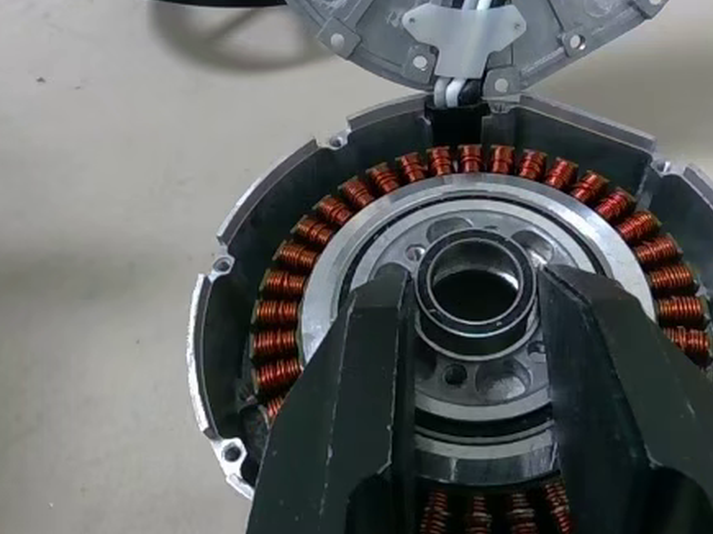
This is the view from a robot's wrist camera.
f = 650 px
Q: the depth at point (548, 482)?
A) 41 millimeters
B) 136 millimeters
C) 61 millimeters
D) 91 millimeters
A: D
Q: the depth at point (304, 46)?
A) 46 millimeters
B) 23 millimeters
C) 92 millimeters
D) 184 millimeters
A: D
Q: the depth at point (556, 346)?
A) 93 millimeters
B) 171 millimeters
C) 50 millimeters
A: A
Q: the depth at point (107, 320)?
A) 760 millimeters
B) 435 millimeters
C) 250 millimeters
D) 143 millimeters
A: D
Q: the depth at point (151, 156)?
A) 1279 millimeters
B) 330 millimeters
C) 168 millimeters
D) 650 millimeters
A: C
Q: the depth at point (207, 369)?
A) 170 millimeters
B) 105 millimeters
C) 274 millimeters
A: B
